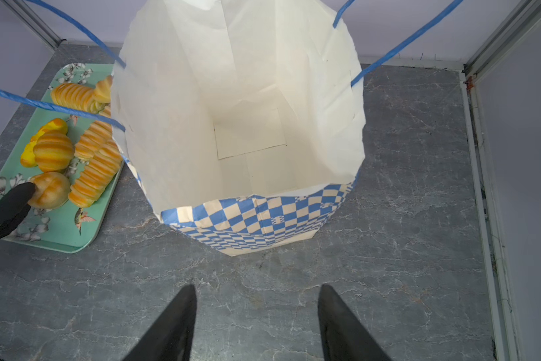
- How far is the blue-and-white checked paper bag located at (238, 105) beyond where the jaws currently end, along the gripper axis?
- 40.2 centimeters.
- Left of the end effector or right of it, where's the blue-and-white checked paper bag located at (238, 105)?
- Left.
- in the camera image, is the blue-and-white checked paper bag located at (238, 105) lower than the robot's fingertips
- No.
